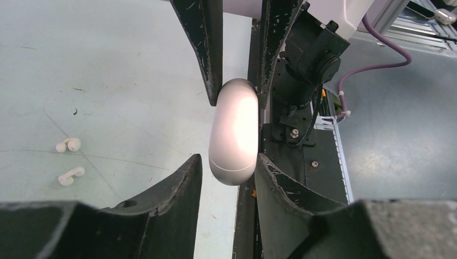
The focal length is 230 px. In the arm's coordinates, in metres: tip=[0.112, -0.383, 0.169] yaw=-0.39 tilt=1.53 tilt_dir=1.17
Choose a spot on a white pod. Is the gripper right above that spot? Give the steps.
White pod: at (234, 140)
Going straight down, the gripper lands at: (226, 157)
Error right in the image: about -0.001 m
Error up in the image: about -0.016 m (measured parallel to the ground, though from here the point appears above the landing spot)
Image right, in the arm's axes = (cos(yaw), sin(yaw)) = (cos(-0.39), sin(-0.39)) = (0.925, -0.380)
Image up, in the arm's axes = (-sin(yaw), cos(yaw)) = (0.380, 0.925)
Move = error right * image right + error up * image up = -0.001 * (0.925, -0.380) + (-0.016) * (0.380, 0.925) = (-0.007, -0.014) m
Goal = tip + move = (0.112, -0.383) + (-0.007, -0.014) = (0.105, -0.397) m
Length of the move = sqrt((-0.007)^2 + (-0.014)^2) = 0.016 m
Lined up (within 0.02 m)? 0.016 < 0.02, so yes
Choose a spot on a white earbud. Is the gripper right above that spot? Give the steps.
White earbud: at (66, 179)
Going straight down, the gripper lands at: (226, 157)
Error right in the image: about -0.172 m
Error up in the image: about 0.042 m (measured parallel to the ground, though from here the point appears below the landing spot)
Image right, in the arm's axes = (cos(yaw), sin(yaw)) = (cos(-0.39), sin(-0.39)) = (0.925, -0.380)
Image up, in the arm's axes = (-sin(yaw), cos(yaw)) = (0.380, 0.925)
Move = error right * image right + error up * image up = -0.172 * (0.925, -0.380) + 0.042 * (0.380, 0.925) = (-0.143, 0.104) m
Goal = tip + move = (0.112, -0.383) + (-0.143, 0.104) = (-0.031, -0.279) m
Length of the move = sqrt((-0.143)^2 + 0.104^2) = 0.177 m
Lined up (within 0.02 m)? 0.177 >= 0.02, so no
